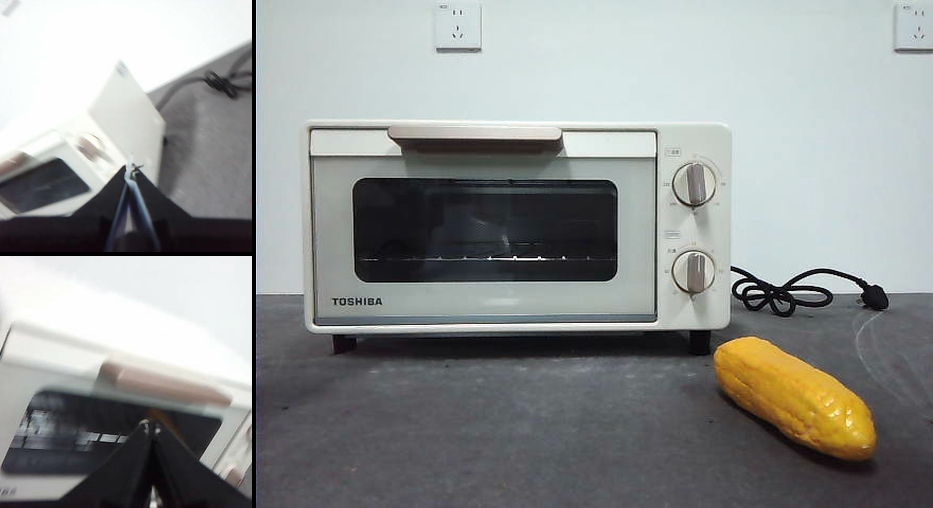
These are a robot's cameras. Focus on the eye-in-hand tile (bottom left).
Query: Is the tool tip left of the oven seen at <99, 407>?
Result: no
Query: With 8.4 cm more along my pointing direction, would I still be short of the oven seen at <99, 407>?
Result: yes
